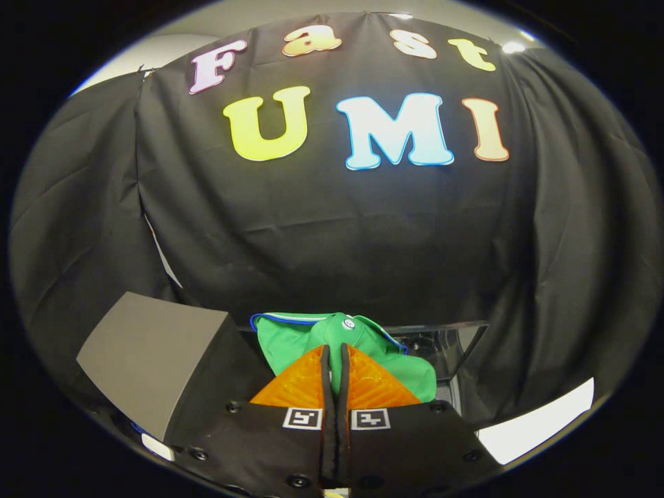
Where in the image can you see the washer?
(447, 346)

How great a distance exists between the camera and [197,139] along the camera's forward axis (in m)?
0.658

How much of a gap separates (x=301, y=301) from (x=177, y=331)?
0.673 meters

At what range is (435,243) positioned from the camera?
2.520 ft

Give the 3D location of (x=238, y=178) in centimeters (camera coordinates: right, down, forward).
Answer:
(-33.9, -29.5, 74.3)

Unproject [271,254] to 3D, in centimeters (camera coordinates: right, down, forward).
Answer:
(-23.5, 2.2, 86.0)

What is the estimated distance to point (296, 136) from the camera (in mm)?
674

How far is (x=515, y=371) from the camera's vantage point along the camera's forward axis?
598 mm

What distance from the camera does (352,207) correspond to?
29.43 inches

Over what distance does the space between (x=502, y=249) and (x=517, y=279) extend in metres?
0.172

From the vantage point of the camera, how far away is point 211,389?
242 millimetres

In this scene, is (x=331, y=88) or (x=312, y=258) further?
(x=312, y=258)

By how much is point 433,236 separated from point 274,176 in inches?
23.97

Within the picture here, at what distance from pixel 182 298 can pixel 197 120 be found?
93.5cm

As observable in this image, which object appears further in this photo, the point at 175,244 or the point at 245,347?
the point at 175,244

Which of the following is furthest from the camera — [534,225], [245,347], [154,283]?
[154,283]

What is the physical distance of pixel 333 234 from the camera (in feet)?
2.613

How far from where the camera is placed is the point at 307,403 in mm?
73
